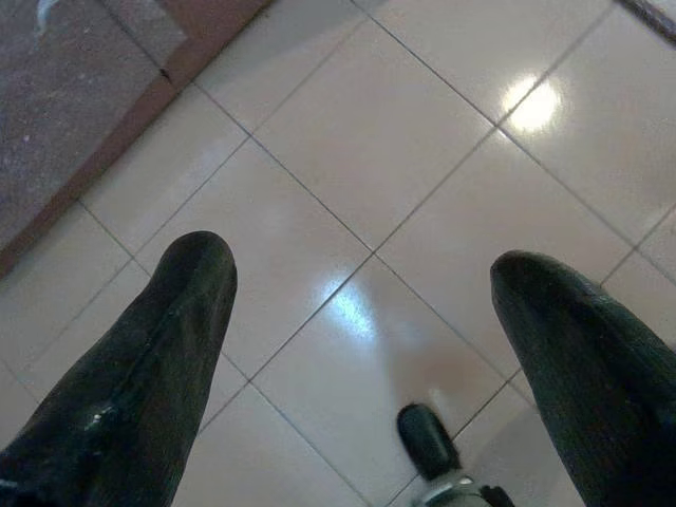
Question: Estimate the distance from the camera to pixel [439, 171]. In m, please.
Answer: Approx. 0.686 meters.

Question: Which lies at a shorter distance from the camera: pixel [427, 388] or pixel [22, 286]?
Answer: Pixel [427, 388].

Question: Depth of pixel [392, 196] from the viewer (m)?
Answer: Approx. 0.694 meters.

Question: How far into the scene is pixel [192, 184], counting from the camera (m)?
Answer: Approx. 0.753 meters.

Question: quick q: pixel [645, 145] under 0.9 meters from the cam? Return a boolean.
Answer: True

